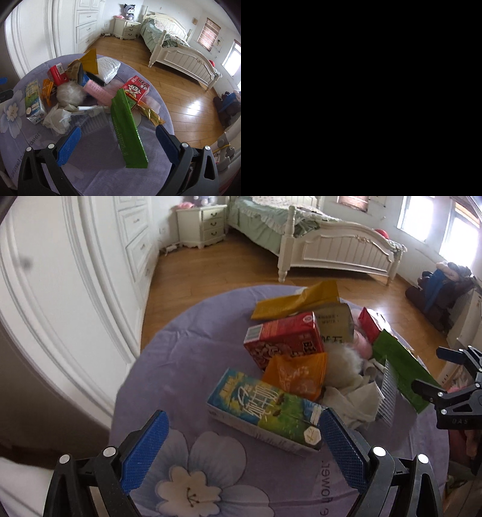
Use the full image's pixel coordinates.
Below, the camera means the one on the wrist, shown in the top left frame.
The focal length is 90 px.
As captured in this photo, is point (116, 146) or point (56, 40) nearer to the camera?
point (116, 146)

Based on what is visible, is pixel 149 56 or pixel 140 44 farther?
pixel 140 44

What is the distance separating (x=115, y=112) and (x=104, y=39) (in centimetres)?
232.0

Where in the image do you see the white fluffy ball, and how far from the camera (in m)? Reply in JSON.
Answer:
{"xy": [69, 94], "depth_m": 0.167}

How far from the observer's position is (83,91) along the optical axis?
18.5cm

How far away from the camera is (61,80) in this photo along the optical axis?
176mm

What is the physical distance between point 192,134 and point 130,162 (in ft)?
3.802

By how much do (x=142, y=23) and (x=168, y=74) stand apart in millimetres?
2093

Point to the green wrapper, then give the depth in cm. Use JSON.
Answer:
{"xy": [128, 131], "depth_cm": 14.7}

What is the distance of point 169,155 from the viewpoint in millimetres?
70

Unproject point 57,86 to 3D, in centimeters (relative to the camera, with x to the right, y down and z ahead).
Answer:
(-14.4, -3.2, 18.4)

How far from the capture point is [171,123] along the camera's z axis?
216mm

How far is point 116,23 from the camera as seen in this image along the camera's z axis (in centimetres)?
184.0

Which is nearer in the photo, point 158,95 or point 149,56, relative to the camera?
point 158,95

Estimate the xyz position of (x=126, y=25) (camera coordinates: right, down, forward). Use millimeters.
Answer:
(211, -1895, 1758)

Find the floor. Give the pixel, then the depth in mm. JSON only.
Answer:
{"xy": [173, 96], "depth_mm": 1111}

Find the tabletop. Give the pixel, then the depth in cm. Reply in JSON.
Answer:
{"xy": [93, 168], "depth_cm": 13.6}

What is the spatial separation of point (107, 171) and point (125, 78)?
252mm

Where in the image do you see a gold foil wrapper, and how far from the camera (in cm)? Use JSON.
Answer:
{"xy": [152, 115], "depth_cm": 20.7}

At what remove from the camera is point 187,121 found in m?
0.916

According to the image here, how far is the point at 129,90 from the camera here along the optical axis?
0.194m

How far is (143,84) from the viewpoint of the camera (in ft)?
0.717
